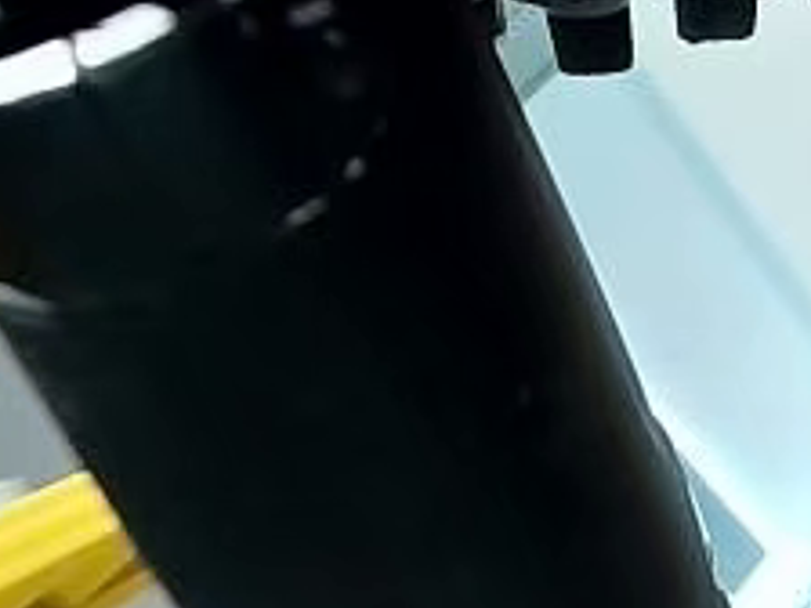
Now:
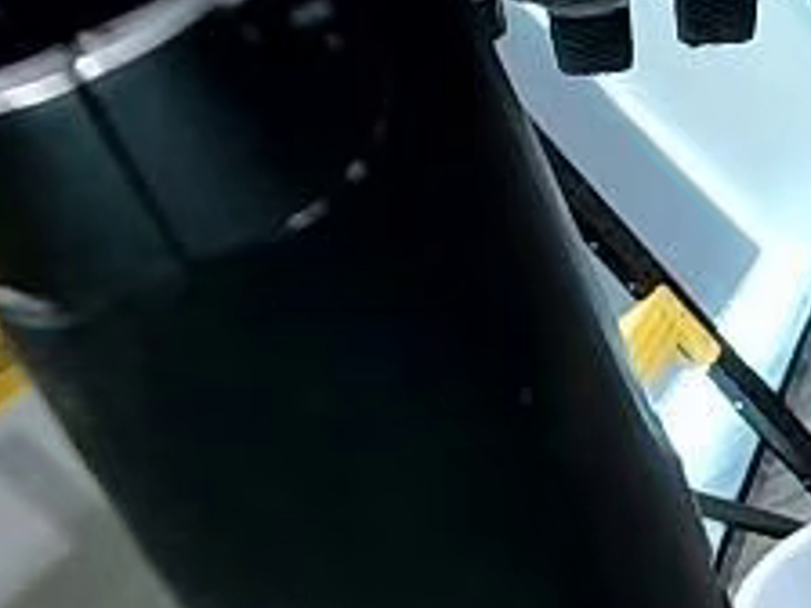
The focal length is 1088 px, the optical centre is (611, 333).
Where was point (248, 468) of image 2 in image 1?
on the gripper
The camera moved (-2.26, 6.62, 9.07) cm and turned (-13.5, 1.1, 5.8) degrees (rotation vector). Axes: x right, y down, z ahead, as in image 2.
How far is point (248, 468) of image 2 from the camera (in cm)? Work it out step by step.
In image 1: it moves with the camera, so can't triangulate
Depth ≈ 6.2 cm
